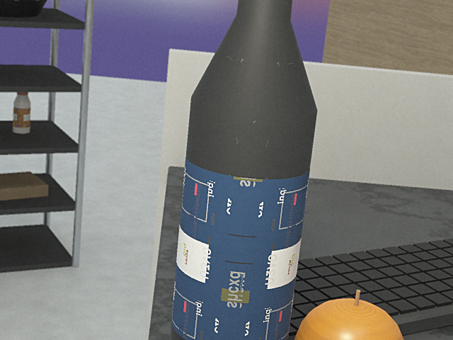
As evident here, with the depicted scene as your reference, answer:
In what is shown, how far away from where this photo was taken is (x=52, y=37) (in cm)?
244.4

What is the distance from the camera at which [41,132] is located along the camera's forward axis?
236.9cm

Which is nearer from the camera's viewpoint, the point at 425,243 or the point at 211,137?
the point at 211,137

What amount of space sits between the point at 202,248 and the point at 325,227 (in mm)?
391

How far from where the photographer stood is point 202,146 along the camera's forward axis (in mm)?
509

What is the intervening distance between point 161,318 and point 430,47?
4.39 m

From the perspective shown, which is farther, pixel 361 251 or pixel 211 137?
pixel 361 251

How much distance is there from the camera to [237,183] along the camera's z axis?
0.50 meters

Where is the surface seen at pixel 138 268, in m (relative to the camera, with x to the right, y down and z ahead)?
(-0.239, 0.266, 2.391)

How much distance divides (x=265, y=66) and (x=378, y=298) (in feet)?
0.90

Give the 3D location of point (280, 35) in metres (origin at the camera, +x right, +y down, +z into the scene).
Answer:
(0.031, -0.077, 0.500)

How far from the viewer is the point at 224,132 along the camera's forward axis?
497mm

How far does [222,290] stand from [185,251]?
0.03m

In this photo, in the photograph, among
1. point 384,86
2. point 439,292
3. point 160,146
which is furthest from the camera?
point 160,146

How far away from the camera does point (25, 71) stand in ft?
7.70

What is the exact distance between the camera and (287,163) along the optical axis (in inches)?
19.87

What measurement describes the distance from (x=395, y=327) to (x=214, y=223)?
13.6 centimetres

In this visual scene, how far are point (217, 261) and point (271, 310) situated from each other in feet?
0.15

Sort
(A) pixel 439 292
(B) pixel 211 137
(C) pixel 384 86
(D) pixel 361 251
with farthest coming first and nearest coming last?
(C) pixel 384 86 > (D) pixel 361 251 > (A) pixel 439 292 > (B) pixel 211 137

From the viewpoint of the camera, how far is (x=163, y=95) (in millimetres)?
4647

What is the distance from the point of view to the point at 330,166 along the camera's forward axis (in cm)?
105.9

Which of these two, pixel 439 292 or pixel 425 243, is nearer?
pixel 439 292

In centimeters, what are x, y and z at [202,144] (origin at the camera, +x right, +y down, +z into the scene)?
(-1.4, -1.5, 50.8)
